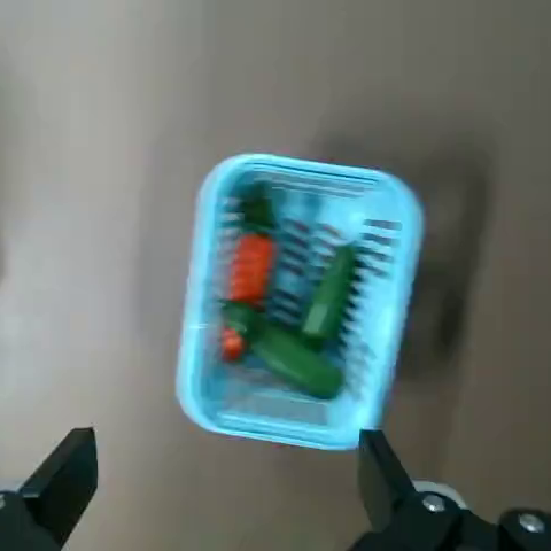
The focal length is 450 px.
Is the separation between the basket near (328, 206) and the tool tip below 24cm? True or false?
False.
